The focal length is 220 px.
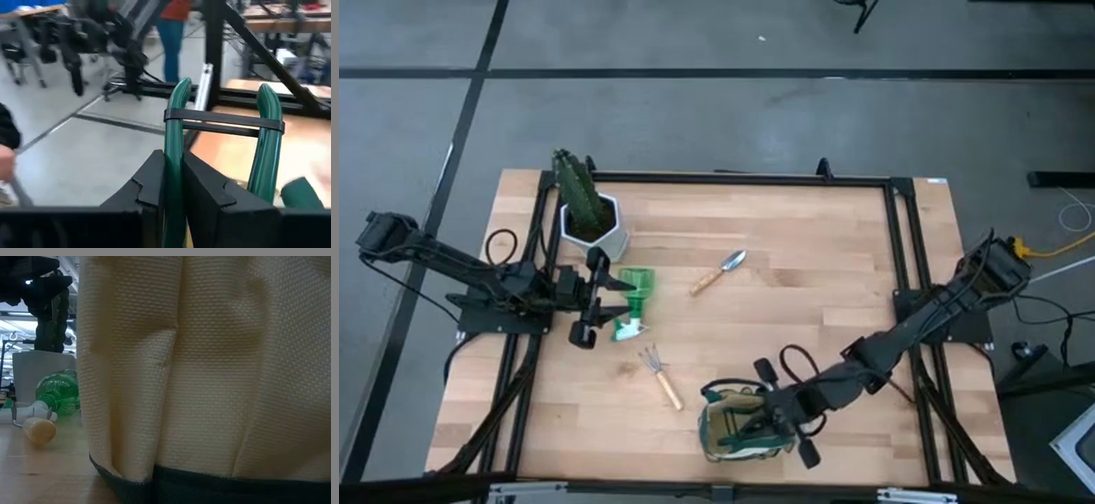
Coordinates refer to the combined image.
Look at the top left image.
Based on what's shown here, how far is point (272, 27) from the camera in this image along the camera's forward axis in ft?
4.925

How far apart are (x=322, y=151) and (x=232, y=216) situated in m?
0.444

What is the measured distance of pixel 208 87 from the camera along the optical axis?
53.3 centimetres

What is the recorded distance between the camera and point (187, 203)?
0.094 m

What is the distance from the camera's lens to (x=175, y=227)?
0.086 metres

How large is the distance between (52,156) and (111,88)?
4.209ft

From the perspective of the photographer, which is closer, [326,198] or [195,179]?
[195,179]

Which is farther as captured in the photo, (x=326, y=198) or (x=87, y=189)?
(x=87, y=189)

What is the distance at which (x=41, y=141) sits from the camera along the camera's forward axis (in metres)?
1.978

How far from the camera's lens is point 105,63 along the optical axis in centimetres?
354.5

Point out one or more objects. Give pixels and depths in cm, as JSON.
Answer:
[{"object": "green handle", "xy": [174, 137], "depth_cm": 10.1}]

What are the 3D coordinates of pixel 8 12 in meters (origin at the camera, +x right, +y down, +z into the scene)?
(-2.059, -1.463, 2.781)

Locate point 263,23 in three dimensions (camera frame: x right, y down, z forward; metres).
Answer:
(0.646, -0.663, 1.507)

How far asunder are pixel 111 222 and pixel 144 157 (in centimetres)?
168.9

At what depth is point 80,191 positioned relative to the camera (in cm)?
145.0

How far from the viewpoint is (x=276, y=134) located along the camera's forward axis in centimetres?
11.0

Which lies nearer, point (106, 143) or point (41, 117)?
point (106, 143)
